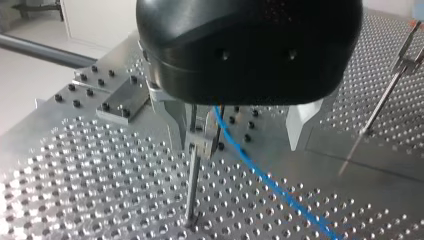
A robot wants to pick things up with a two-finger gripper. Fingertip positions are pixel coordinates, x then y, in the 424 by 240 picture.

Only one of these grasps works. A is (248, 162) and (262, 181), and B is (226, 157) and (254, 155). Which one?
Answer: B

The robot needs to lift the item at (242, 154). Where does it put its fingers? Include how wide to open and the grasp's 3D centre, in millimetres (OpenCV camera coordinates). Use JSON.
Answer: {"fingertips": [[237, 166], [255, 157]], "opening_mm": 30, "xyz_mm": [39, 41, 383]}

